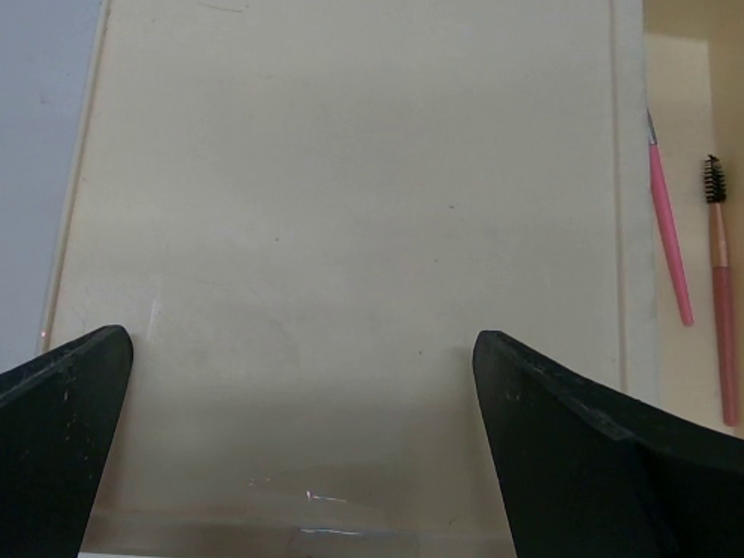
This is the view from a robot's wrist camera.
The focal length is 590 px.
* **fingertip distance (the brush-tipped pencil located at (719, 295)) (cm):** 20.1
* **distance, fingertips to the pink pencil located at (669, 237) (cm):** 18.6
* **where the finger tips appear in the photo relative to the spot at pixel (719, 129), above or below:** below
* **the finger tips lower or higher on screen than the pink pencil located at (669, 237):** lower
